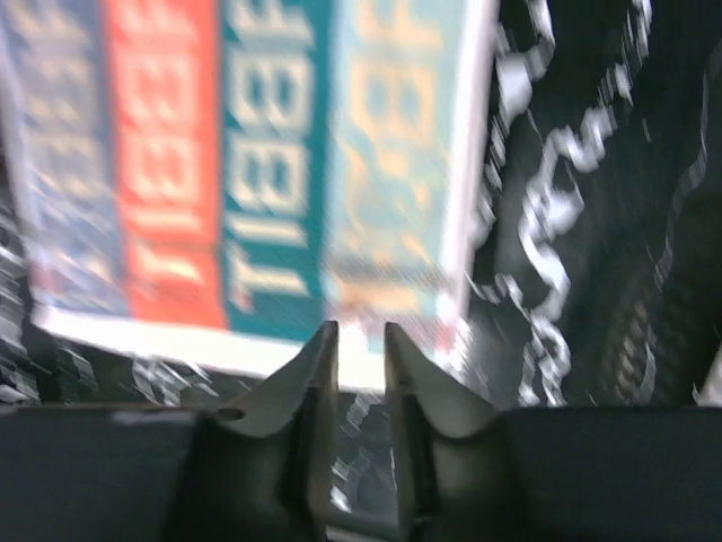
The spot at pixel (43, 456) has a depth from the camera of 3cm.
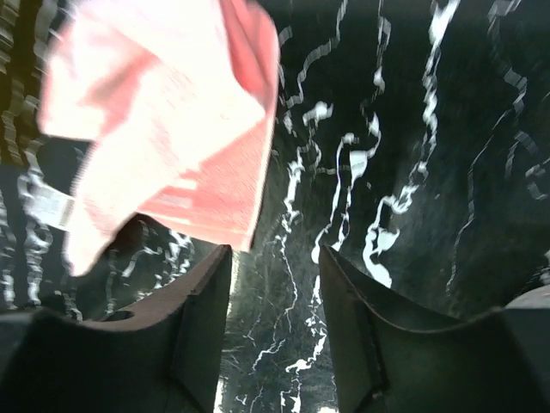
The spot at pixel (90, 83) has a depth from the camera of 25cm.
